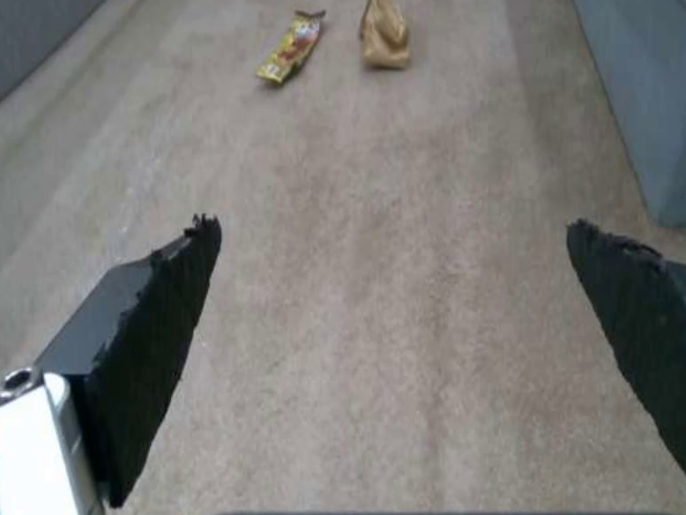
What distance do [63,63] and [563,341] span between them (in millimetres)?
1190

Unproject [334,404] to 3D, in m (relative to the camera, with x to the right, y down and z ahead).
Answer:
(-0.008, 0.111, 0.439)

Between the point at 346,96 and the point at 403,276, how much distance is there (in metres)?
0.34

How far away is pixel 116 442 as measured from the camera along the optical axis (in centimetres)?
7.6

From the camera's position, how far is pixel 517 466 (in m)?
0.37

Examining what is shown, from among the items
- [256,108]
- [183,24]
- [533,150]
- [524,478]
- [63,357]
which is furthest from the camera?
[183,24]

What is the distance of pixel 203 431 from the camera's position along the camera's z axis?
1.491 ft

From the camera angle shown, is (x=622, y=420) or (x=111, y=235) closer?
(x=622, y=420)

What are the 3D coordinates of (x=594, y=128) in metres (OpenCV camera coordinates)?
(0.353, -0.136, 0.579)

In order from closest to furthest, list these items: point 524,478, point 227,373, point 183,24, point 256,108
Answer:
point 524,478, point 227,373, point 256,108, point 183,24

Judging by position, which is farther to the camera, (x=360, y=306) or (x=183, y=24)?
(x=183, y=24)

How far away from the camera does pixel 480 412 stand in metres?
0.40

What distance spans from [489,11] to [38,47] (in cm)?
107.0

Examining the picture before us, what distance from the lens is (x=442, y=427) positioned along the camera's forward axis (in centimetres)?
40.4

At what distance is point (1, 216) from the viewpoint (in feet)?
2.45

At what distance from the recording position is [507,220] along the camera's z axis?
1.716 feet

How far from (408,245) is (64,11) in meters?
1.12

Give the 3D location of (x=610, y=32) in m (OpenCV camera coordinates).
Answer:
(0.377, -0.238, 0.576)

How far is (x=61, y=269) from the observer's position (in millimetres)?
640

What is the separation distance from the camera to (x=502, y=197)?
21.46 inches

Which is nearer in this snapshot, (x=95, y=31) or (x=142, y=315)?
(x=142, y=315)

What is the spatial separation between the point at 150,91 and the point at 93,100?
0.445 ft
